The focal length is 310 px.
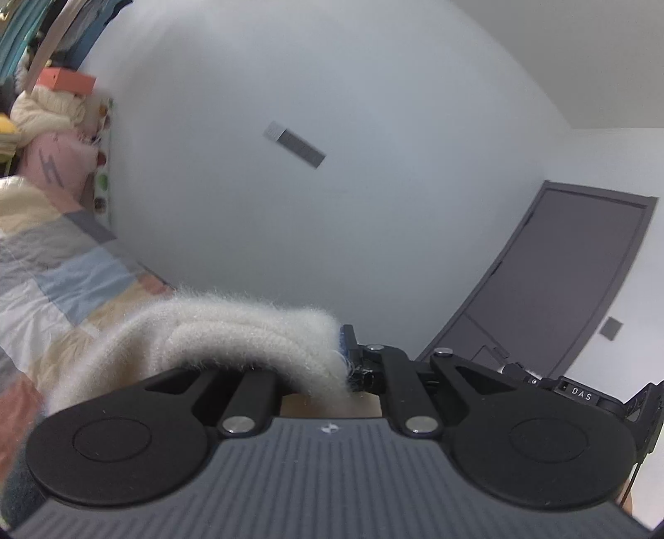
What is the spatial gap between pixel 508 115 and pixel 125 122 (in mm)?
2338

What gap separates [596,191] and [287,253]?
1.883 metres

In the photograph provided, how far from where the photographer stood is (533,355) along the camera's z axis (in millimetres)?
1227

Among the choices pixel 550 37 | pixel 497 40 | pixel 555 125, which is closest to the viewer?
pixel 550 37

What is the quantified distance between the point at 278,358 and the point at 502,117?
2055 mm

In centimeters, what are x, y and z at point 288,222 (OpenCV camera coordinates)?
(-24.9, -20.0, 166.1)

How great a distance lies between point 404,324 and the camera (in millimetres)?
1922

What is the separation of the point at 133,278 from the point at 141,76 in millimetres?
1418

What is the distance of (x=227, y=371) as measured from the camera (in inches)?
3.33

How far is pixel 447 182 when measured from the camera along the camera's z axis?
1.686 m

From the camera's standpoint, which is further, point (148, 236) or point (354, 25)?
point (148, 236)

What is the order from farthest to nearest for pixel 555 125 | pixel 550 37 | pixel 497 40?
pixel 555 125, pixel 497 40, pixel 550 37

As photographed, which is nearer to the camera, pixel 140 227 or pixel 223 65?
pixel 223 65

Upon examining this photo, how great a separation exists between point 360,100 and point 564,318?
1.519m

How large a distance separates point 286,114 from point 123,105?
1029mm

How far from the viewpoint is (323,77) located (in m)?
1.453

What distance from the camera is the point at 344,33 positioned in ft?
4.521

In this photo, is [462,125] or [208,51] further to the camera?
[462,125]

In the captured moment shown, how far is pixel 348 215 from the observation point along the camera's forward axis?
5.521 ft

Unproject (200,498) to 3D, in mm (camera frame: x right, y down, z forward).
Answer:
(-23, 41, 37)

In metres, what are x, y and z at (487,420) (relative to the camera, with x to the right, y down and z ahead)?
(0.035, 0.037, 0.058)

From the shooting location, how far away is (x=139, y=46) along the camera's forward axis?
1.265 meters

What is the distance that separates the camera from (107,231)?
78.2 cm
